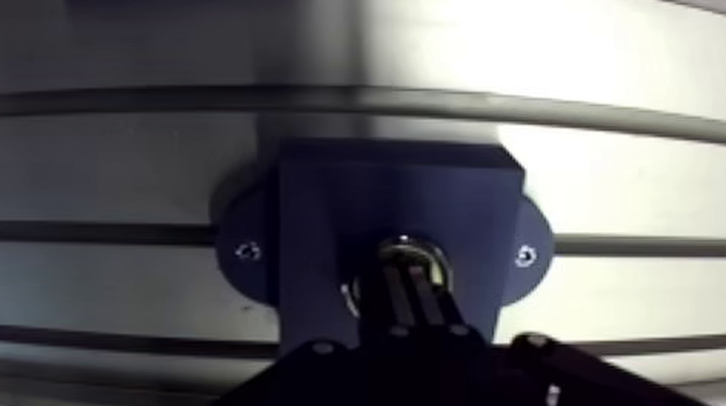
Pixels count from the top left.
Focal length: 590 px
A string stretched from the metal bearing at (416, 251) to the dark blue housing at (325, 216) would measure 2.9 cm.
Of the metal bearing at (416, 251) and the spot at (146, 311), the more distant from the viewpoint is the spot at (146, 311).
The camera depth at the dark blue housing at (325, 216) is 17.7 cm.
Measured in 3D, the distance from the spot at (389, 77) to the spot at (552, 274) is 9.9 cm.
Relative to the camera, the spot at (217, 274) sits at a depth of 20.9 cm.
Measured from the camera, the spot at (439, 46) is 18.2 cm away.
The camera's distance to the spot at (389, 77) comes out to 18.5 cm.
